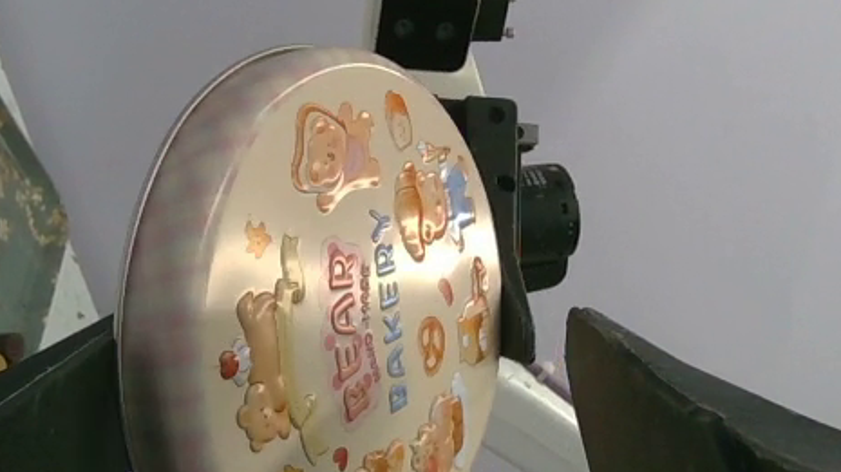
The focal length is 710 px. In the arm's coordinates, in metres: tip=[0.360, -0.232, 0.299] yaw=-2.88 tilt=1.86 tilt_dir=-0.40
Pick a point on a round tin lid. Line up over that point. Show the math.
Round tin lid: at (306, 320)
Where the gripper would land: (330, 331)
Offset right in the picture: about -0.004 m
Offset up in the picture: about -0.005 m
Picture right, in the arm's axes = (cos(yaw), sin(yaw)) = (cos(-2.88), sin(-2.88)) = (-0.966, -0.259)
Picture up, in the arm's axes = (-sin(yaw), cos(yaw)) = (0.259, -0.966)
Move = offset right * picture right + offset up * picture up = -0.004 * (-0.966, -0.259) + (-0.005) * (0.259, -0.966) = (0.003, 0.006) m
Target = tip + move = (0.360, -0.232) + (0.003, 0.006) = (0.363, -0.226) m
Distance to move = sqrt(0.003^2 + 0.006^2) = 0.007 m
Lined up to begin with (within 0.02 m)? 0.007 < 0.02, so yes
